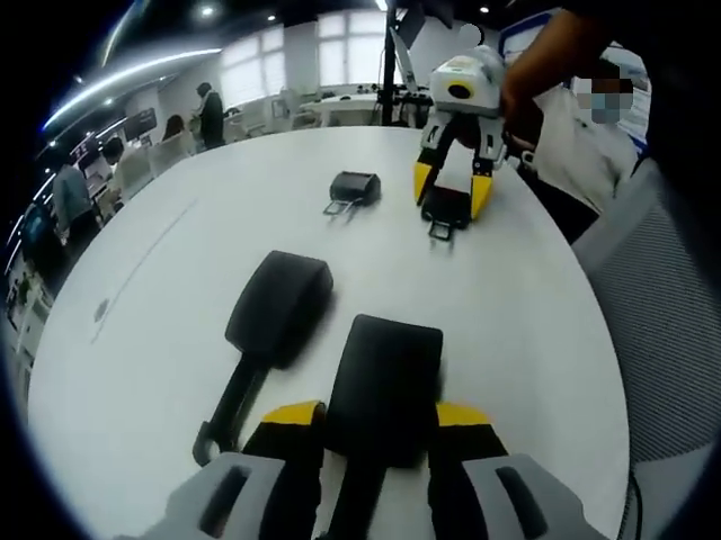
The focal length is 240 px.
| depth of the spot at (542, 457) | 9 cm |
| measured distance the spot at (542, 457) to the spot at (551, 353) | 8 cm |
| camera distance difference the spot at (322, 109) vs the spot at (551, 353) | 138 cm |
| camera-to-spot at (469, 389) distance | 13 cm |
